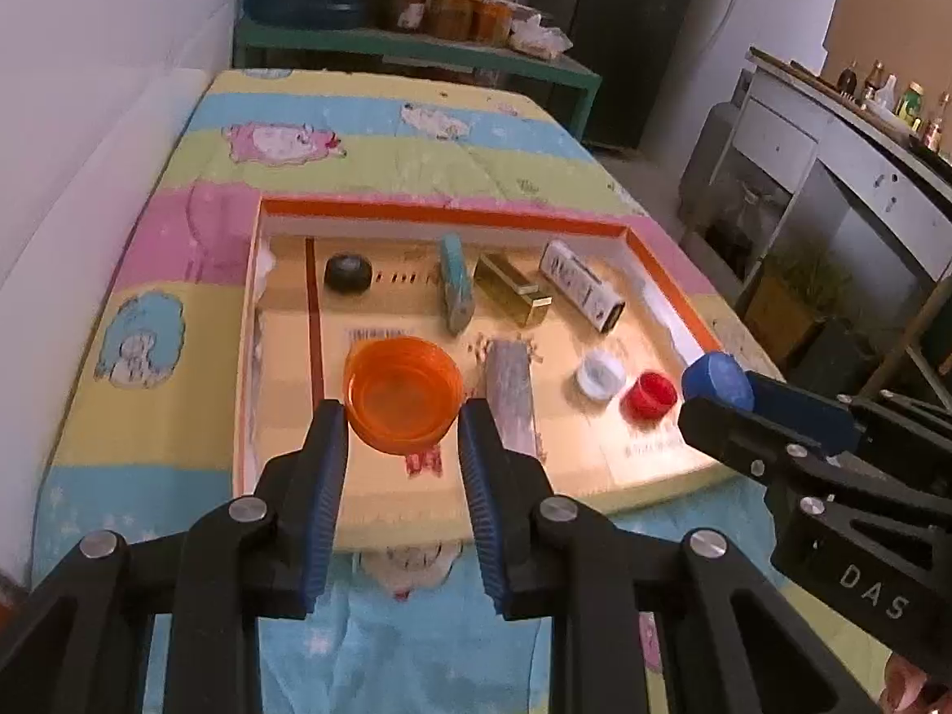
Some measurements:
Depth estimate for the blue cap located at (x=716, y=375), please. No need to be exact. 15 centimetres
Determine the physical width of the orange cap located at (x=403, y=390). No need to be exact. 3 centimetres
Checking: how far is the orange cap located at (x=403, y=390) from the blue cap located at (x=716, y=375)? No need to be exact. 11 centimetres
